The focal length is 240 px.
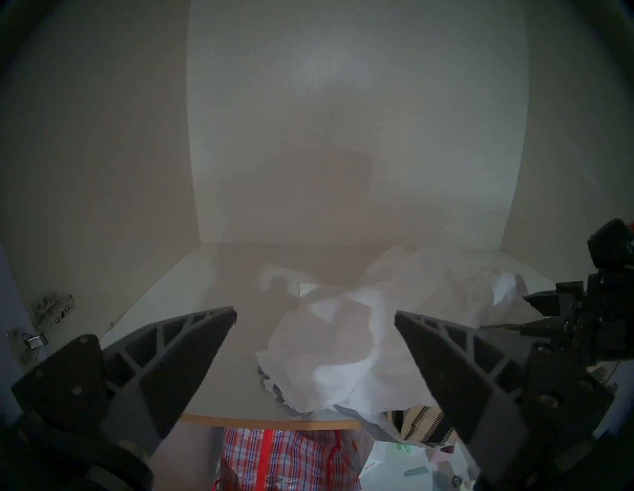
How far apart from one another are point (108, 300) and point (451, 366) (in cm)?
46.9

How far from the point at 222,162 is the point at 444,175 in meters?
0.617

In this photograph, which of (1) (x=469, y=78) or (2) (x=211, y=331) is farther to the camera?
(1) (x=469, y=78)

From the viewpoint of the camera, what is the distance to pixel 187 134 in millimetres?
585

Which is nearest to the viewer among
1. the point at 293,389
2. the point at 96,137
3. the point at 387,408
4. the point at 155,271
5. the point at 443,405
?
the point at 443,405

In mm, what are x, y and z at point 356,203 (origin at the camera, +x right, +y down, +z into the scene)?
(117, -115, 676)

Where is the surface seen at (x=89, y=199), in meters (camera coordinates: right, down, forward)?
(-0.326, -0.065, 0.295)

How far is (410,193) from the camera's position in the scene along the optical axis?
67.0cm

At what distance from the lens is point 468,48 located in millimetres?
527

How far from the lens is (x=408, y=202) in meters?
0.680

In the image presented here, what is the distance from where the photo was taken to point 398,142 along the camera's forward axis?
2.034 ft

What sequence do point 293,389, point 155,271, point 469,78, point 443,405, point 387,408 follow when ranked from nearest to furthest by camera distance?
point 443,405 → point 387,408 → point 293,389 → point 155,271 → point 469,78

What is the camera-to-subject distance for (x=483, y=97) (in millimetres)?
575

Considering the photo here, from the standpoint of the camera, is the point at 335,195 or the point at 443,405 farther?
the point at 335,195

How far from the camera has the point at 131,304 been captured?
0.401 metres

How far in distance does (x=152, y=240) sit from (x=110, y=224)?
12.7cm

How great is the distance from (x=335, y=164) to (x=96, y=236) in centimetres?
53.9

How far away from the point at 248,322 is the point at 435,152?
2.067 feet

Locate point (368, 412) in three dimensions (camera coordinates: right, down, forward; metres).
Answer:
(0.053, 0.166, 0.221)

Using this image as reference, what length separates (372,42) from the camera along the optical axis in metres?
0.529

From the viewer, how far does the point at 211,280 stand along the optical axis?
1.661 ft

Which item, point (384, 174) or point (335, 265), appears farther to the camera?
point (384, 174)

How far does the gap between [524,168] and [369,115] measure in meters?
0.497
